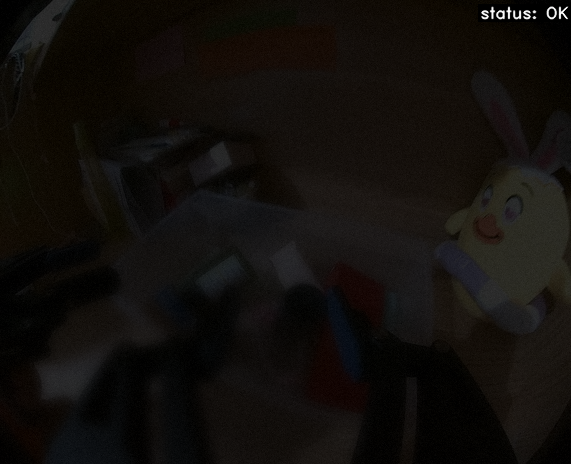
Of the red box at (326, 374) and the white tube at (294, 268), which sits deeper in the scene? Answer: white tube
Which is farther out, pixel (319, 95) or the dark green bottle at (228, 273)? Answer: pixel (319, 95)
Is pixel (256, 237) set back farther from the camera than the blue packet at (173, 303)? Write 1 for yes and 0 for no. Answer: 1
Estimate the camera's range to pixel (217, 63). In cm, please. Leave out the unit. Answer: 24.0
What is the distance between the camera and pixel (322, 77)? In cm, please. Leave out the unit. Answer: 21.5
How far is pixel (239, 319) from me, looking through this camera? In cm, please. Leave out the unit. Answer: 20.6
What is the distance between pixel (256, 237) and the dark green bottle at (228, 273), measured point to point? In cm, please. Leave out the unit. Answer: 7.5
